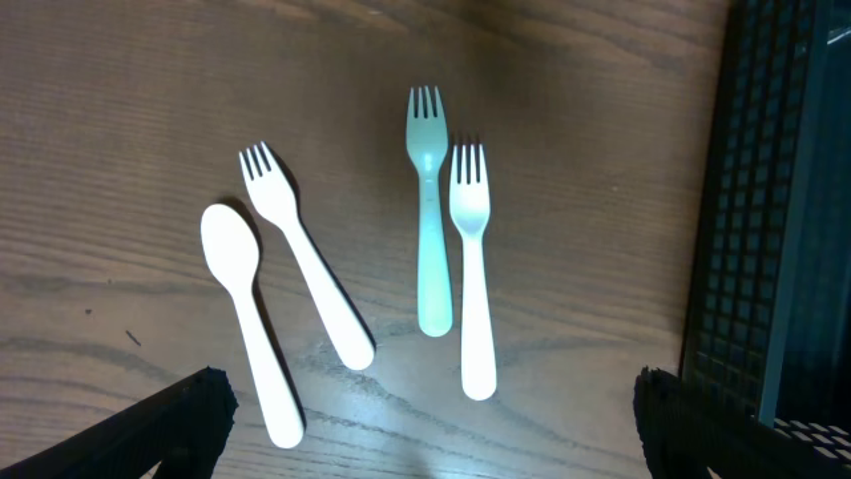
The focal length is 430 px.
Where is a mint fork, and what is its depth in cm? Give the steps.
Pixel: (427, 139)
Opposite edges: (425, 87), (431, 335)
Size in the image = √((431 - 425)² + (335 - 87)²) = 248 px
True size ≈ 16.0 cm
Depth = focal length × true size / size in the image = 430 × 16.0 / 248 = 27.7 cm
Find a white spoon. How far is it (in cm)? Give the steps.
Pixel: (232, 252)
Opposite edges: (218, 203), (287, 448)
Size in the image = √((287 - 218)² + (448 - 203)²) = 255 px
True size ≈ 16.2 cm
Depth = focal length × true size / size in the image = 430 × 16.2 / 255 = 27.3 cm
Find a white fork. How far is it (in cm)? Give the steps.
Pixel: (468, 184)
Opposite edges: (467, 145), (477, 399)
Size in the image = √((477 - 467)² + (399 - 145)²) = 254 px
True size ≈ 16.4 cm
Depth = focal length × true size / size in the image = 430 × 16.4 / 254 = 27.8 cm
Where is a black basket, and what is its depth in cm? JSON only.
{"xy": [766, 346], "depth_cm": 20.6}
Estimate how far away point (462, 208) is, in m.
0.276
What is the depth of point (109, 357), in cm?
27.8
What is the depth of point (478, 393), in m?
0.279
